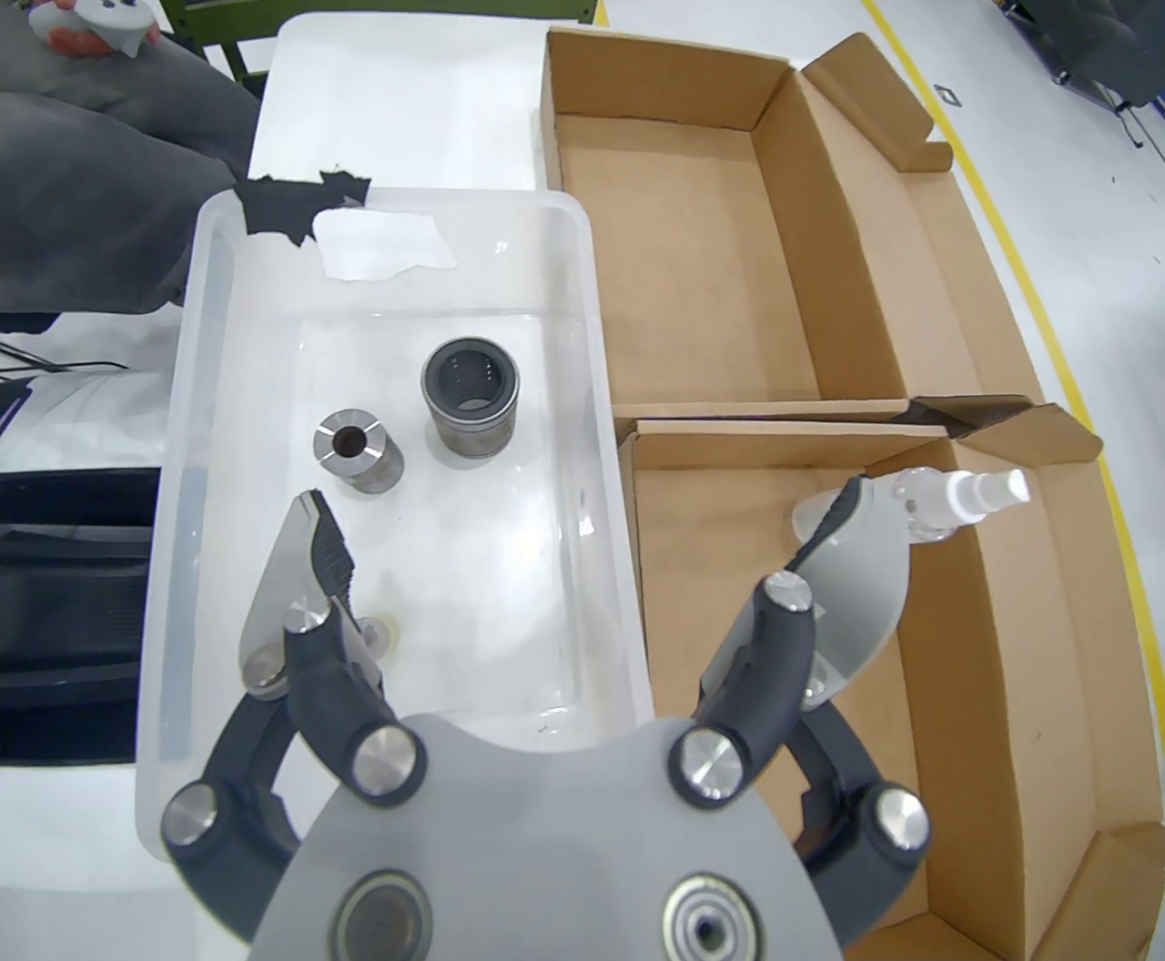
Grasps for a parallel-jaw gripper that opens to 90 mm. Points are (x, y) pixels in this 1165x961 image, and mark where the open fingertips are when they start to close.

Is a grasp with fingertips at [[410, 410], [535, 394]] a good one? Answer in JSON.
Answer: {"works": true}

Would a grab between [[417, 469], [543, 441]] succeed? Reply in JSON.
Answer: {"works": false, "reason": "slips"}

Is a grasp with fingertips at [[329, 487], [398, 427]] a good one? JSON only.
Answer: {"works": true}

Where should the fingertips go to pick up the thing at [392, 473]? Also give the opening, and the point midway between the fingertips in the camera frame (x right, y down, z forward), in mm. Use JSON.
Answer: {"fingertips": [[325, 492], [402, 423]], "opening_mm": 60, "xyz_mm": [-122, -4, 261]}

